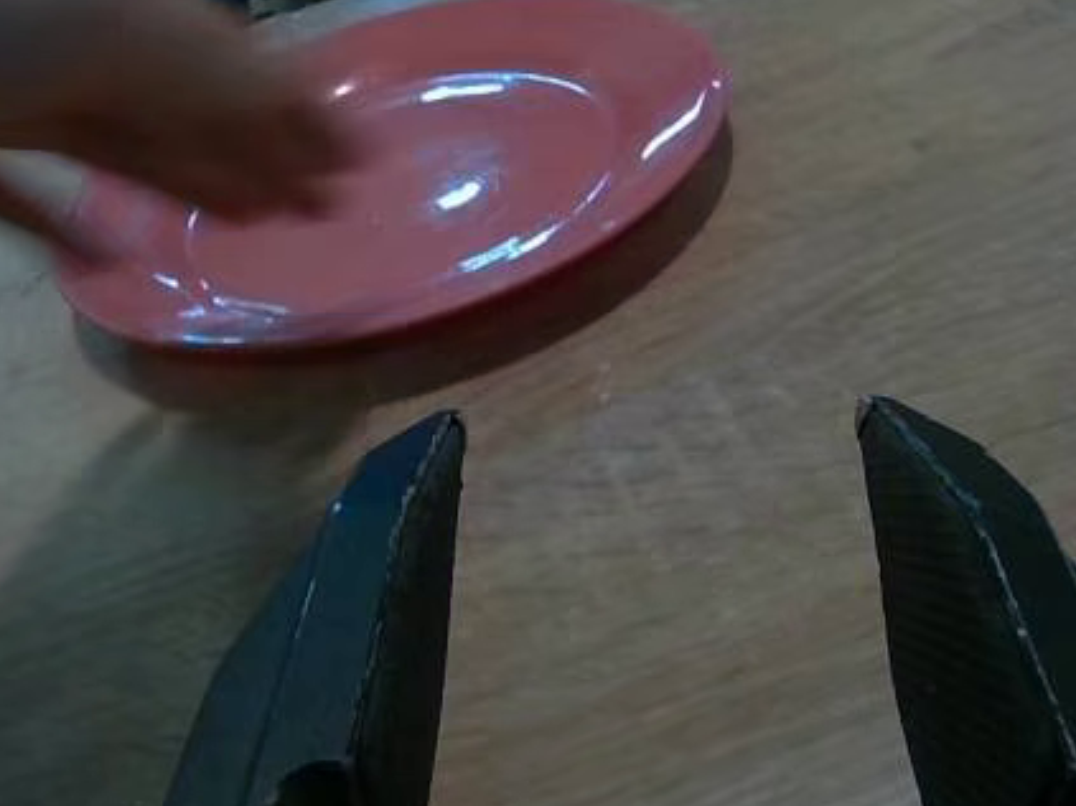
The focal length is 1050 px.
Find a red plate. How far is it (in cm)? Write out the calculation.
Position in the image: (497, 199)
Endpoints: (61, 284), (722, 64)
Size in pixels = √((722 − 61)² + (284 − 64)²) = 697 px
Actual size ≈ 20.7 cm
Distance = focal length × actual size / size in pixels = 1050 × 20.7 / 697 = 31.2 cm
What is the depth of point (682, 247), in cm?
28.4
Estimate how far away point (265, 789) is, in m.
0.063
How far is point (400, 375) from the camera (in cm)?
26.3
